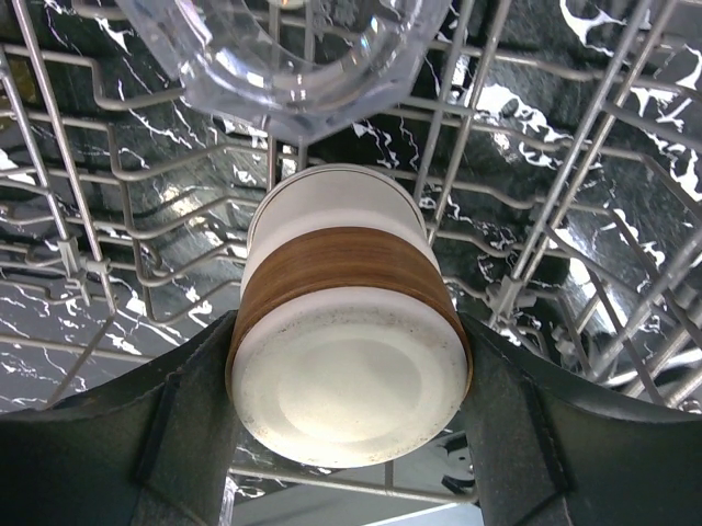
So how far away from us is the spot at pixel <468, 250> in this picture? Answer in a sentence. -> Relative to the camera, the spot at pixel <468, 250> sits at a depth of 24.0 centimetres.
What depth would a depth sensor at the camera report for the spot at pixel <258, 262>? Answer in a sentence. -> The distance from the camera to the spot at pixel <258, 262> is 13.1 centimetres.
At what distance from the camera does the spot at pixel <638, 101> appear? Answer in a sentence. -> Looking through the camera, the spot at pixel <638, 101> is about 18.3 centimetres away.
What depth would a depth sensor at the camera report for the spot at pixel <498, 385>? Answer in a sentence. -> From the lens, the spot at pixel <498, 385> is about 10.2 centimetres away.
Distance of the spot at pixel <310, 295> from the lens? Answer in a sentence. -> The estimated depth of the spot at pixel <310, 295> from the camera is 10.7 centimetres.
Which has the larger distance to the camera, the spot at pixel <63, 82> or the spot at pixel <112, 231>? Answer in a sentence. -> Of the spot at pixel <63, 82> and the spot at pixel <112, 231>, the one farther from the camera is the spot at pixel <112, 231>.
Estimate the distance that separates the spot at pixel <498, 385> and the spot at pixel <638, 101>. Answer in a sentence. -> The distance separating the spot at pixel <498, 385> and the spot at pixel <638, 101> is roughly 15.6 centimetres.
